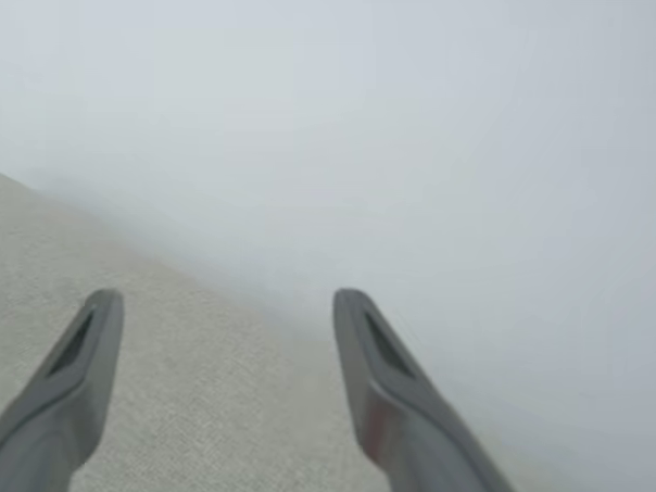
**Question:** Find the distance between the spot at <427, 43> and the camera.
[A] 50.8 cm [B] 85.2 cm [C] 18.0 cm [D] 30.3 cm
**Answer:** A

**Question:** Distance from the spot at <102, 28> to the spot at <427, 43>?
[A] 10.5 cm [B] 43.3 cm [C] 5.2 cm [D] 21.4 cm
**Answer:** B

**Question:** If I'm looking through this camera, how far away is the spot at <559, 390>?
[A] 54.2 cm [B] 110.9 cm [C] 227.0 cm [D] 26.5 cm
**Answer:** A

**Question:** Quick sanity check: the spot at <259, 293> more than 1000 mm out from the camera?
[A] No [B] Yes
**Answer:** A

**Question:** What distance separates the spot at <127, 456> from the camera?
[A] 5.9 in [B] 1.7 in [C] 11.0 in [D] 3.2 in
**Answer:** C

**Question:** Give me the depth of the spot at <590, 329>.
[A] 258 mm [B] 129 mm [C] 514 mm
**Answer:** C

